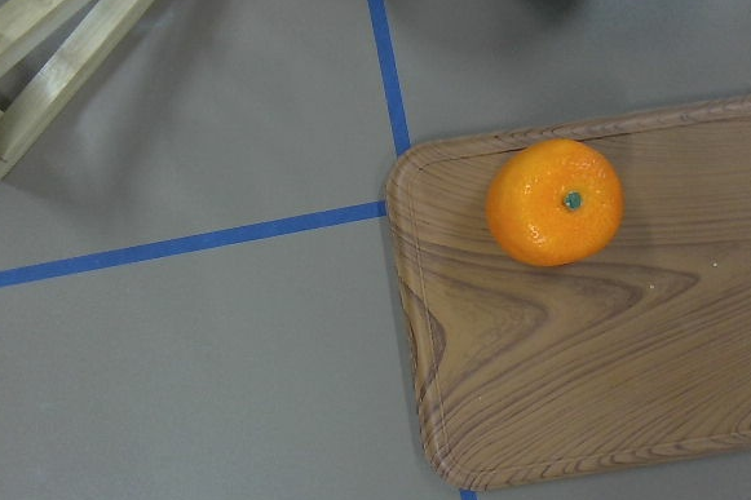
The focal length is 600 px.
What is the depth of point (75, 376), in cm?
37.7
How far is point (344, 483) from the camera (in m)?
0.38
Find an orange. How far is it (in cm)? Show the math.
Position in the image: (555, 200)
Edge pixels: (493, 234), (617, 173)
Span in the image = sqrt((617 - 493)^2 + (234 - 173)^2) = 138 px
Real span ≈ 7.3 cm
Depth = focal length * real span / span in the image = 600 * 7.3 / 138 = 31.7 cm
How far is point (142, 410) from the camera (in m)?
0.38
